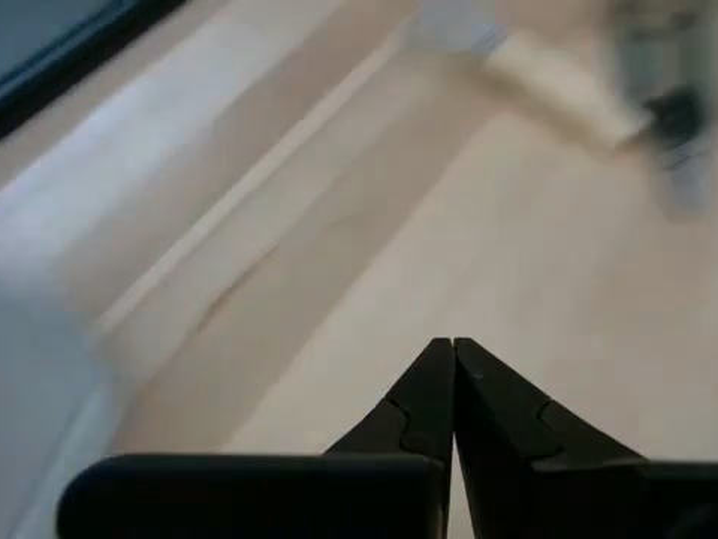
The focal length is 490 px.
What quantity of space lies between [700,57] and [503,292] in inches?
8.40

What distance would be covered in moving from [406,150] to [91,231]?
0.177m

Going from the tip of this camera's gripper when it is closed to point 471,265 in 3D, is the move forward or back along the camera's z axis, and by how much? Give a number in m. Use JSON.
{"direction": "forward", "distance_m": 0.128}

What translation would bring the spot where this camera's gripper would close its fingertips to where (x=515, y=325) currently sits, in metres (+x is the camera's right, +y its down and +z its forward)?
(0.052, 0.006, 0.111)

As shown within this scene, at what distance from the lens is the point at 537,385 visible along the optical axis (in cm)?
20.5

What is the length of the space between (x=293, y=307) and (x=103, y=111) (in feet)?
0.628

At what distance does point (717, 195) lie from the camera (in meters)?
0.238

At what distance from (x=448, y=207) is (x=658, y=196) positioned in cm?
11.2

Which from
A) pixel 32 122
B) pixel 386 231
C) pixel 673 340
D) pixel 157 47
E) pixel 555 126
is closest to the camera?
pixel 673 340

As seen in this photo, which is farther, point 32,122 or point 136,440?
point 32,122

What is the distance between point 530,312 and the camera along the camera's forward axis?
22.1 centimetres

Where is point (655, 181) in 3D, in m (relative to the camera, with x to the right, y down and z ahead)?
(0.160, -0.047, 0.247)

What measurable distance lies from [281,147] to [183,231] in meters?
0.073

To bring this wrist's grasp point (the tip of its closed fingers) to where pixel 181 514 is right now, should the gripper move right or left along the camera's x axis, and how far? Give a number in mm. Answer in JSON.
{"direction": "left", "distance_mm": 33}

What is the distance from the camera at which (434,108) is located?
0.948 ft

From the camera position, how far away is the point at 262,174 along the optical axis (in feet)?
0.916

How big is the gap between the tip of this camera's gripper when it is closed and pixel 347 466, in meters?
0.076

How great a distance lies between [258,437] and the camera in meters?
0.210

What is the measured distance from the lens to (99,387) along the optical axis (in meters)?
0.230

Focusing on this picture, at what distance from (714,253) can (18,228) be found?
0.365m

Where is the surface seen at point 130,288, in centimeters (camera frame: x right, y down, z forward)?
(-11.4, 1.0, 25.4)

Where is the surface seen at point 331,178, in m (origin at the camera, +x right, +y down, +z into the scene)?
(-0.015, -0.050, 0.272)

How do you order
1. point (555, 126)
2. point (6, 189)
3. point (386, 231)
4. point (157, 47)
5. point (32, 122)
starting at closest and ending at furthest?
point (386, 231) → point (555, 126) → point (6, 189) → point (32, 122) → point (157, 47)

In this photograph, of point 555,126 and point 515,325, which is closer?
point 515,325

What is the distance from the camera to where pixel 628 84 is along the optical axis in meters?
0.281

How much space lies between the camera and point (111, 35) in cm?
33.7
